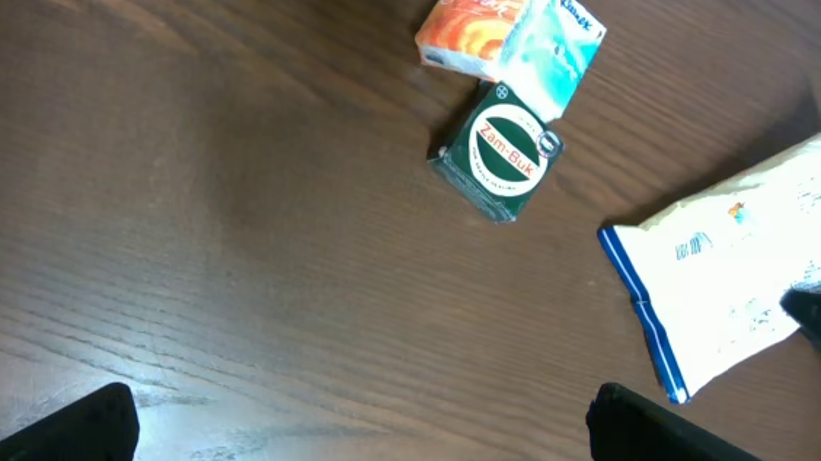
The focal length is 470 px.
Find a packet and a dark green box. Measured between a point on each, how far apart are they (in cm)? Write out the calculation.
Packet: pixel (712, 259), depth: about 33.8 cm
Dark green box: pixel (498, 156), depth: about 28.5 cm
Offset across the image: about 18.3 cm
Depth offset = 33.8 - 28.5 = 5.3 cm
Distance = sqrt(offset across the image^2 + depth offset^2) = sqrt(18.3^2 + 5.3^2) = 19.1 cm
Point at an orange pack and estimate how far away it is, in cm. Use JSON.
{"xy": [476, 12], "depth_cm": 26.2}
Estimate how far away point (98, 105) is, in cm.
24.8
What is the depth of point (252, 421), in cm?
27.1
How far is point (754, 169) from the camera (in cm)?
34.7
